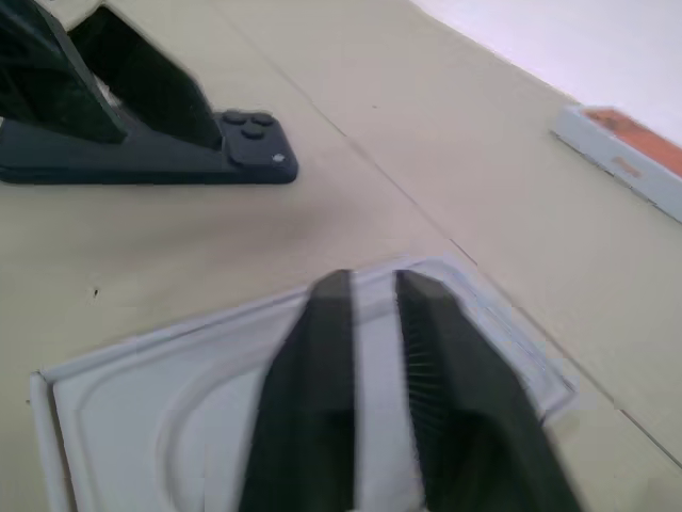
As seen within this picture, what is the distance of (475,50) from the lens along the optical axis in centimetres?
57.9

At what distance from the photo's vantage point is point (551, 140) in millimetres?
408

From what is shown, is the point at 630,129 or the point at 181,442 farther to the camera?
the point at 630,129

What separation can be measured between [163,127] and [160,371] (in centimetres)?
9.6

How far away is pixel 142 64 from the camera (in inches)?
6.45

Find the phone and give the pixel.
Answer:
(148, 160)

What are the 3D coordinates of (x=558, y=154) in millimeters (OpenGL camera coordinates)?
(208, 94, -387)

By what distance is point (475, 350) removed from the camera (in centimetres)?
6.9

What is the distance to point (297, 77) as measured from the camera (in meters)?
0.373

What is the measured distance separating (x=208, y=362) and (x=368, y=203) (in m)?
0.149

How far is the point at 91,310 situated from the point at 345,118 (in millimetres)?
243

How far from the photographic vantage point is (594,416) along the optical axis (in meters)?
0.183

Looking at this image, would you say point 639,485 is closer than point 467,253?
Yes

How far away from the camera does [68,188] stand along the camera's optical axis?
0.208 meters

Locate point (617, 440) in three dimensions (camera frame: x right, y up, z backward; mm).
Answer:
(121, -79, -178)

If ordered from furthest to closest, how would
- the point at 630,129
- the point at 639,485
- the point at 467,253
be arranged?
1. the point at 630,129
2. the point at 467,253
3. the point at 639,485

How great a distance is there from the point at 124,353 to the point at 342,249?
0.383 ft

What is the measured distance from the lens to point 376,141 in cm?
32.4
